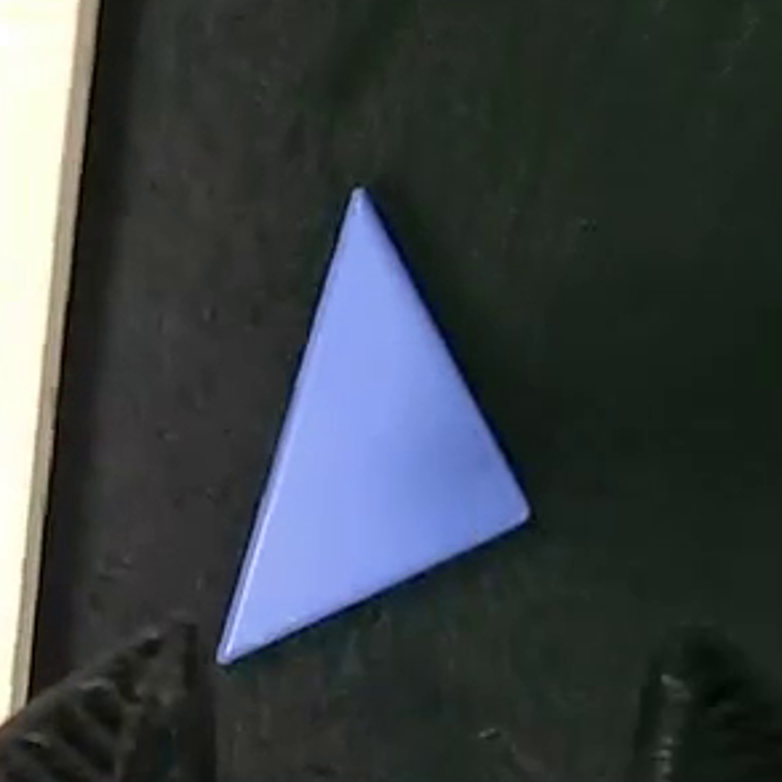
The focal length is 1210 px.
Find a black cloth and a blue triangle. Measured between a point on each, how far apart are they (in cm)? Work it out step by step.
Black cloth: pixel (761, 169), depth ≈ 15.5 cm
Blue triangle: pixel (393, 481), depth ≈ 16.3 cm
Gap across the image ≈ 6.1 cm
Depth gap = 16.3 − 15.5 = 0.8 cm
Total distance = √(gap across the image² + depth gap²) = √(6.1² + 0.8²) = 6.2 cm
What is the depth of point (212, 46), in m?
0.16
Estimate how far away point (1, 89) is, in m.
0.15
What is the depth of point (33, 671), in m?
0.18
